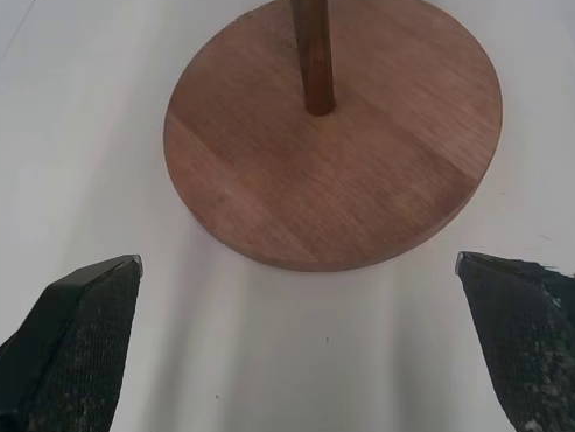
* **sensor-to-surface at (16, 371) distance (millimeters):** 59
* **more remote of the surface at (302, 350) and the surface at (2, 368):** surface at (302, 350)
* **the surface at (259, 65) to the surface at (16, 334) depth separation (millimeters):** 149
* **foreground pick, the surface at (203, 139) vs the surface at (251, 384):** surface at (251, 384)
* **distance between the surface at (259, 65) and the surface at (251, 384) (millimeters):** 139
